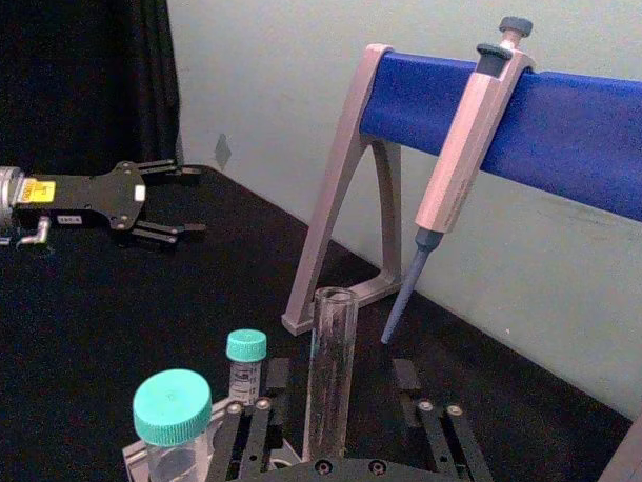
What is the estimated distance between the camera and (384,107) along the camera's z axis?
1.111 ft

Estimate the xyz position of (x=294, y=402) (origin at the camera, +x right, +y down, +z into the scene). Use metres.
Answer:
(-0.023, 0.136, 0.348)

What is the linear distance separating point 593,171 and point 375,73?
0.609ft

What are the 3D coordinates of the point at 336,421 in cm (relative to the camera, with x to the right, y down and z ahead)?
(0.6, 7.5, 17.1)

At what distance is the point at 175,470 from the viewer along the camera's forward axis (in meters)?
0.20

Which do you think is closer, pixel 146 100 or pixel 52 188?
pixel 52 188

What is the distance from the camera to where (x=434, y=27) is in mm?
416

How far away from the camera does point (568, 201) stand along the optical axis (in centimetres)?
35.9

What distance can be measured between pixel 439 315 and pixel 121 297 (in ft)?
1.17

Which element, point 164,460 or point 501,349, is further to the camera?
point 501,349

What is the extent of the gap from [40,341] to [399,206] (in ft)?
1.23

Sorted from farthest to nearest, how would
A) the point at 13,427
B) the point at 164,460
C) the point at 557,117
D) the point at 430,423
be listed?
the point at 13,427
the point at 557,117
the point at 164,460
the point at 430,423

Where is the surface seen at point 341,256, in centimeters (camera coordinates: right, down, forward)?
(2.8, 2.1, 57.3)

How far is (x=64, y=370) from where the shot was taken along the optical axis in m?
0.35

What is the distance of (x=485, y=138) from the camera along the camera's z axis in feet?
0.85

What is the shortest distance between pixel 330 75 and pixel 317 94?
38 mm

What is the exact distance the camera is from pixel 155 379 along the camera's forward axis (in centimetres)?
19.7

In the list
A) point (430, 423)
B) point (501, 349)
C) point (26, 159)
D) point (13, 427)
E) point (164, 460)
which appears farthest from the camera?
point (26, 159)

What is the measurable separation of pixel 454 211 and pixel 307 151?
0.39 meters

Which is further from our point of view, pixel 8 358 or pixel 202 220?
pixel 202 220

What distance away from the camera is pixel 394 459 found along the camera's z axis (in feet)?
1.00

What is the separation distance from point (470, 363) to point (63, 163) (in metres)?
0.89

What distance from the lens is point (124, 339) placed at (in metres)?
0.39
